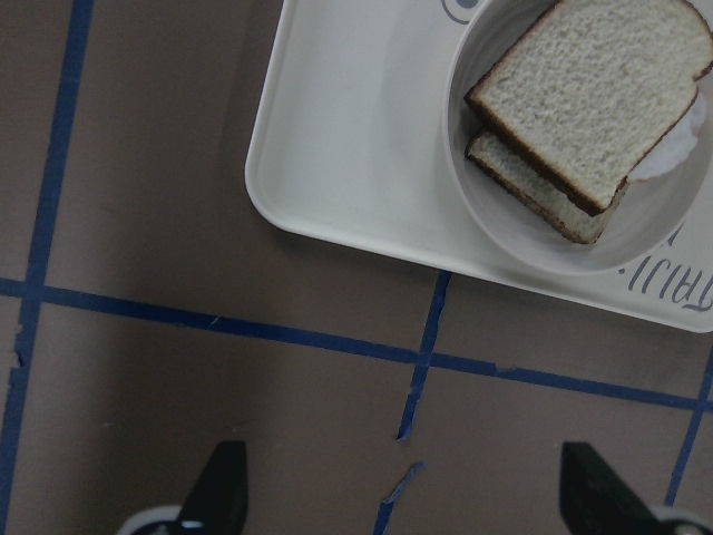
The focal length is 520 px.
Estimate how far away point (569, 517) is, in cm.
14.0
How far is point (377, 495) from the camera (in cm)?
35.0
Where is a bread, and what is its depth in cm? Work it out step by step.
Pixel: (595, 83)
Edge pixels: (538, 20), (666, 133)
Span in pixels = sqrt((666 - 538)^2 + (133 - 20)^2) = 171 px
Actual span: about 9.9 cm
Distance = focal length * actual span / span in pixels = 520 * 9.9 / 171 = 30.1 cm
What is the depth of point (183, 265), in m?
0.305
